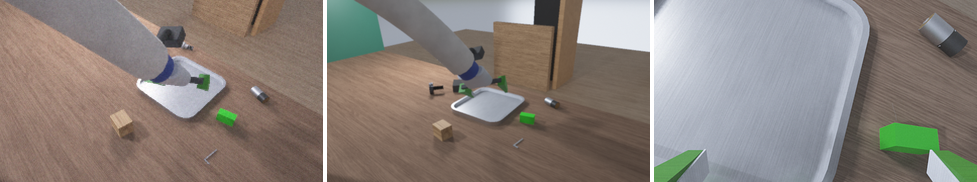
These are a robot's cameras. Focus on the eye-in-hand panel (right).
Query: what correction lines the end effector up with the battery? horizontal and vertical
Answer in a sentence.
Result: Lining the jaws up with the battery requires a translation of 14.3 centimetres to the right and 4.5 centimetres up.
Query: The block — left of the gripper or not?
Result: no
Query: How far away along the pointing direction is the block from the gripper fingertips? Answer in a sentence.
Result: Ignoring sideways offset, the block is ahead of the fingertips along the tool axis by 9.6 centimetres.
